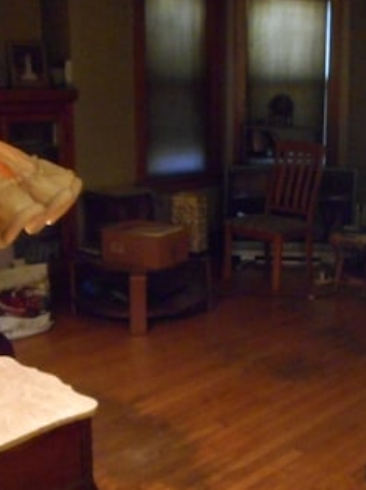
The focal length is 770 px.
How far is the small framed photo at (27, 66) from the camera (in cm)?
494.1
